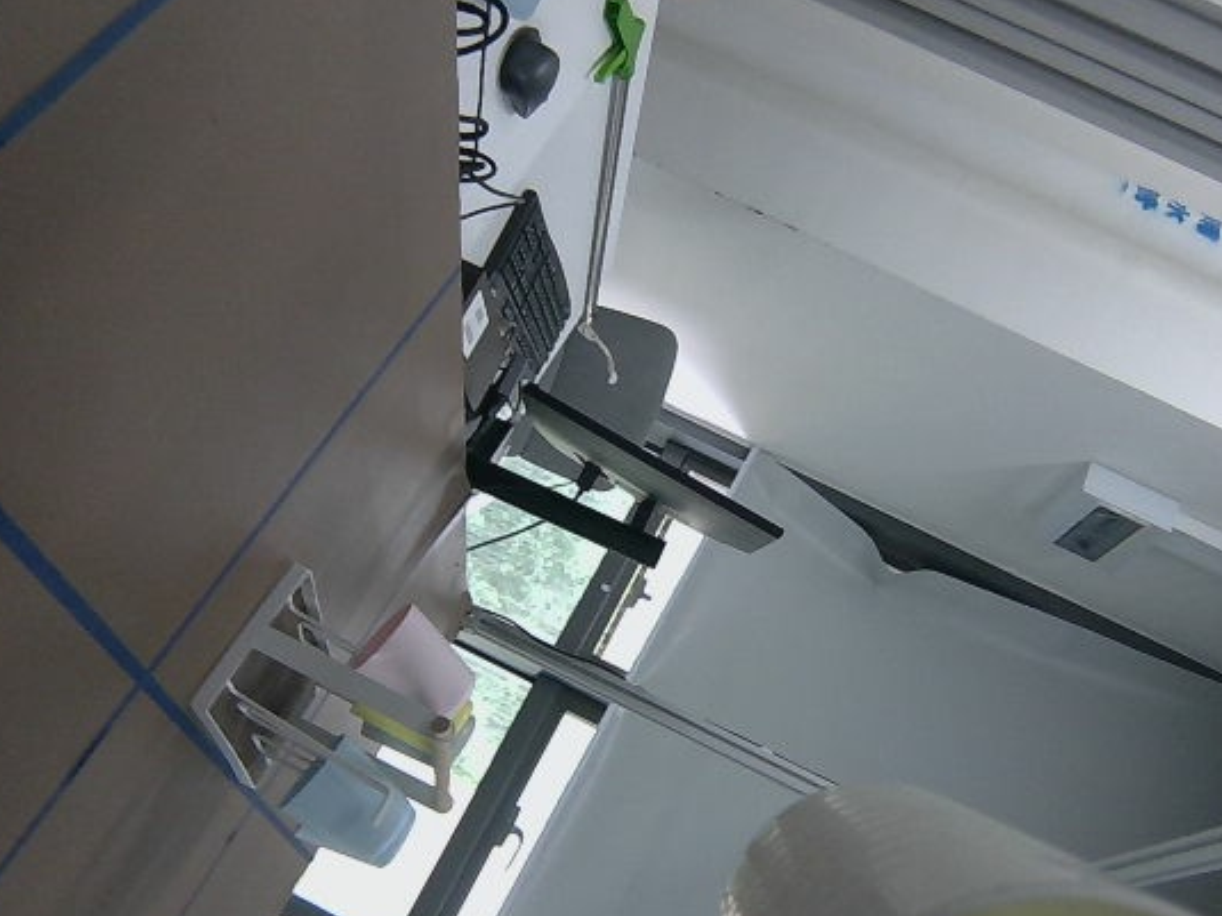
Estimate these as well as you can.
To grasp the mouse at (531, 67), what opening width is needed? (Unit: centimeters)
6.2 centimeters
